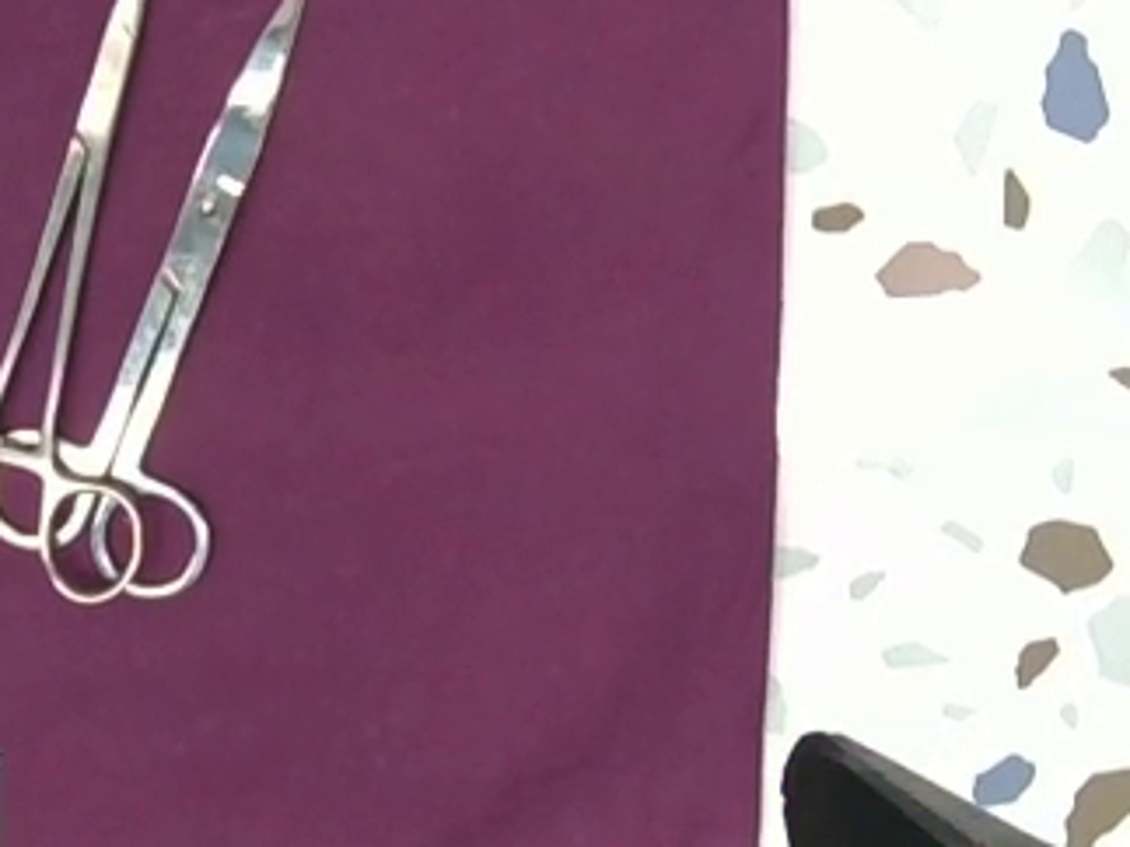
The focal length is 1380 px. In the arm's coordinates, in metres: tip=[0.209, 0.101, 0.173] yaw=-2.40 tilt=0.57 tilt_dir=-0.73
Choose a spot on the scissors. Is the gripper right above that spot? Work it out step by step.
Scissors: pixel (113, 456)
Going straight down, the gripper lands at: (444, 456)
Error right in the image ≈ -0.074 m
Error up in the image ≈ 0.000 m
Image right, in the arm's axes = (cos(yaw), sin(yaw)) = (cos(-2.40), sin(-2.40)) = (-0.737, -0.675)
Image up, in the arm's axes = (-sin(yaw), cos(yaw)) = (0.675, -0.737)
Move = error right * image right + error up * image up = -0.074 * (-0.737, -0.675) + 0.000 * (0.675, -0.737) = (0.055, 0.050) m
New position = tip + move = (0.209, 0.101) + (0.055, 0.050) = (0.264, 0.151) m
Distance to move = sqrt(0.055^2 + 0.050^2) = 0.074 m
Lined up (within 0.02 m)? 0.074 >= 0.02, so no
